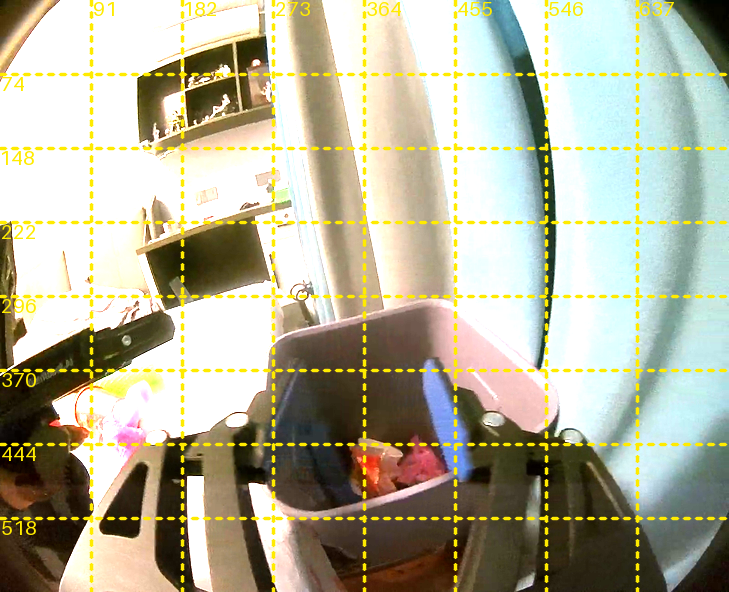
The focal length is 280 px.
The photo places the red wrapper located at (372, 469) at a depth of 26 centimetres.
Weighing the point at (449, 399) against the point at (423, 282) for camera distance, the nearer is the point at (449, 399).
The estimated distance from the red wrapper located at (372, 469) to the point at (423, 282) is 23 centimetres.
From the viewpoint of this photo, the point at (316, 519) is 13 centimetres away.
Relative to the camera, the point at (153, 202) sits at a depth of 138 centimetres.
